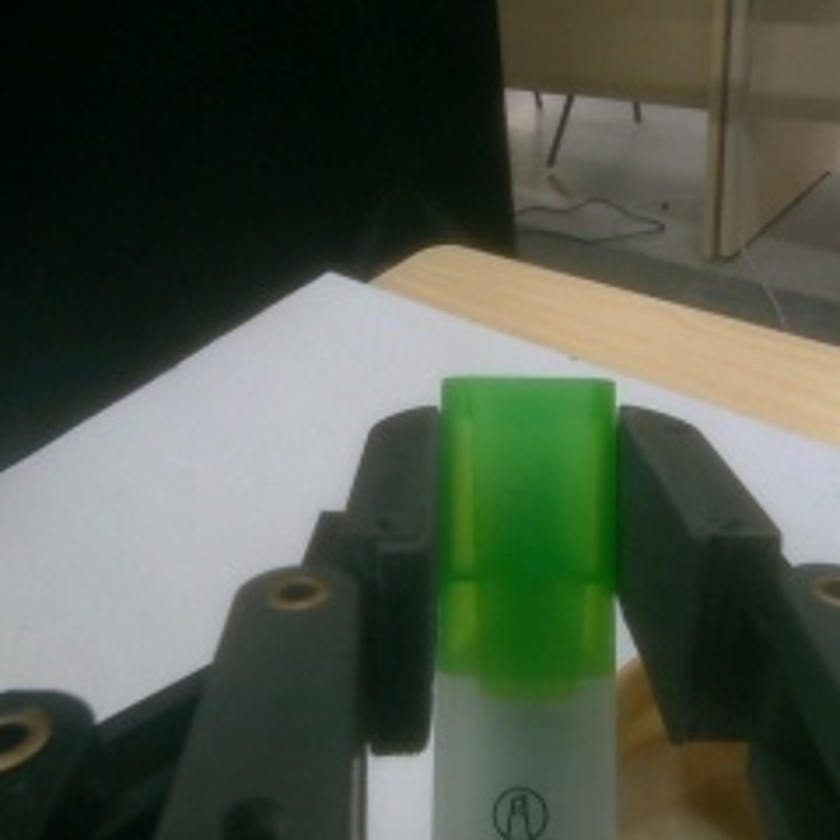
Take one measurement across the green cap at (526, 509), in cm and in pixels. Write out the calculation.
Real size ≈ 3.7 cm
Edges: (526, 379), (526, 694)
Size in pixels = 694 - 379 = 315 px
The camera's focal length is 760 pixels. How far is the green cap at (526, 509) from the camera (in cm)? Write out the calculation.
Distance from the camera = focal length × real size / size in pixels = 760 × 3.7 / 315 = 8.9 cm
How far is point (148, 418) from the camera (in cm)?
40.1
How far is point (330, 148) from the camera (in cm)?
112.9
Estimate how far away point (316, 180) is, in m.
1.128
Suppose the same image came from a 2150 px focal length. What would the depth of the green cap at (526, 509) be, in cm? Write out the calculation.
Distance from the camera = focal length × real size / size in pixels = 2150 × 3.7 / 315 = 25.3 cm
